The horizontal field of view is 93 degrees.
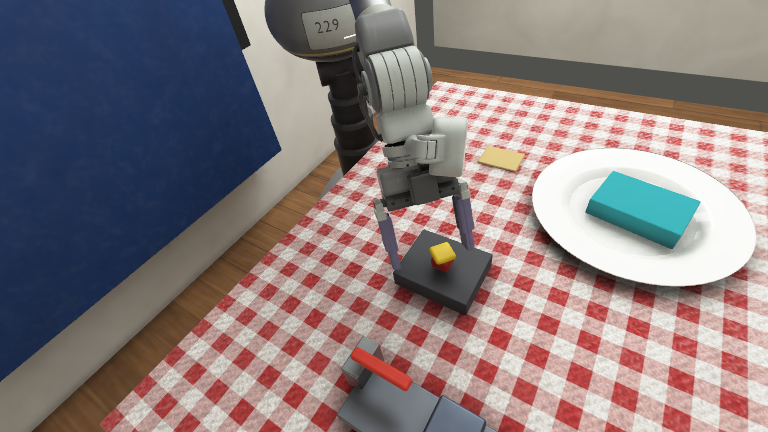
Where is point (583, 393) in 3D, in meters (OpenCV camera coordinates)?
(0.238, 0.212, 0.439)

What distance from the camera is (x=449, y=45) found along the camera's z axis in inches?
116.79

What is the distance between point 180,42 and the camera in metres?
1.136

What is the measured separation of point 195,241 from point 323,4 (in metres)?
1.151

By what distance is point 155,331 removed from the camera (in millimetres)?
1474

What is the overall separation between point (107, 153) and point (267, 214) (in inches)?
33.60

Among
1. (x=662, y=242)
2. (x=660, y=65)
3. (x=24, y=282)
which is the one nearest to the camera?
(x=662, y=242)

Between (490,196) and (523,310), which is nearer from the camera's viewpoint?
(523,310)

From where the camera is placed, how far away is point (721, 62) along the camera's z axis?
2140 millimetres

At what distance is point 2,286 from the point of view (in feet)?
3.128

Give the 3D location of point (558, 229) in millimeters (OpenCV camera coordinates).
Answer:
(279, 22, 588)

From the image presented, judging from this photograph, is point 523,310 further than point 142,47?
No

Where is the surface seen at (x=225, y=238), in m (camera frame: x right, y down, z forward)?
(-0.736, 0.105, 1.706)

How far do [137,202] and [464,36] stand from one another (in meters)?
2.576

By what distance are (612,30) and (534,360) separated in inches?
102.75

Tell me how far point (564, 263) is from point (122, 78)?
1.211 metres

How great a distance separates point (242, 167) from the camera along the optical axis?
4.851ft

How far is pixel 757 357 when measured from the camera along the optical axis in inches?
17.36

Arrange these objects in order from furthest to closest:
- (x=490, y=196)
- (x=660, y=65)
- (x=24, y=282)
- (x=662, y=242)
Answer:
(x=660, y=65) > (x=24, y=282) > (x=490, y=196) > (x=662, y=242)

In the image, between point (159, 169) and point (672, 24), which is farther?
point (672, 24)

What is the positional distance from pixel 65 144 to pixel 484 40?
2.682m

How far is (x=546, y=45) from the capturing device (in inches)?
101.61

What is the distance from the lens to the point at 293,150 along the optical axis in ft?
6.237
